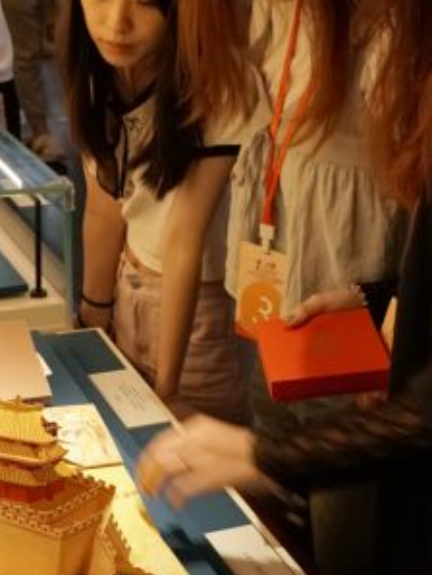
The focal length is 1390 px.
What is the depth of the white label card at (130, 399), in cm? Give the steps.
Endpoints: (89, 375), (172, 419)
True size ≈ 11.9 cm
Size in pixels = √((172 - 89)² + (419 - 375)²) = 94 px
Distance = focal length × true size / size in pixels = 1390 × 11.9 / 94 = 176.0 cm
